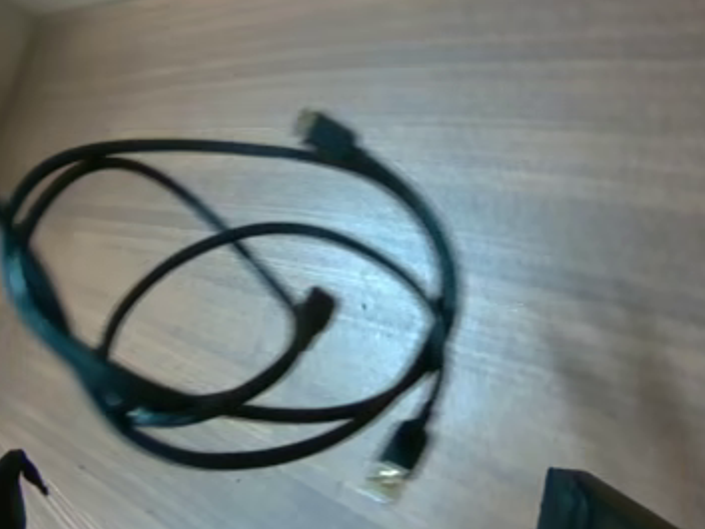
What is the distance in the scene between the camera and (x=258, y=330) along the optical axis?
466mm

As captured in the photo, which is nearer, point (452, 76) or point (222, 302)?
point (452, 76)

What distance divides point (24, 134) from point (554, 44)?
2.220 ft

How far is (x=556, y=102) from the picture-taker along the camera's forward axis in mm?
383

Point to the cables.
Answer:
(312, 312)

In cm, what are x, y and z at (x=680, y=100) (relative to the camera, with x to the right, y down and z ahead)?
(16.5, -8.3, 34.3)

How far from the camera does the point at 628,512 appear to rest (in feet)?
0.27

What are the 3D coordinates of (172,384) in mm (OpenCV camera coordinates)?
(-144, 95, 503)

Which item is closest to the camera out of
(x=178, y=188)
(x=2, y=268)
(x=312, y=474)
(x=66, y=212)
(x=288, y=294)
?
(x=312, y=474)

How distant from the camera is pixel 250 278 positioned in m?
0.49

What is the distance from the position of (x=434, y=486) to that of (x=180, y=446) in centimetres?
21.2

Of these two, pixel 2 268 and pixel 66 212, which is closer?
pixel 66 212

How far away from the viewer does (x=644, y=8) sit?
36.8 centimetres

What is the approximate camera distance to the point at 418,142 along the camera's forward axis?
0.43 m

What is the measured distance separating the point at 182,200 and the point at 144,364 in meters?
0.14

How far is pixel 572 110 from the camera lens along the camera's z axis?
14.80 inches

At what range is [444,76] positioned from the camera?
1.422ft

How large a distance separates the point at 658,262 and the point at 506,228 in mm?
82
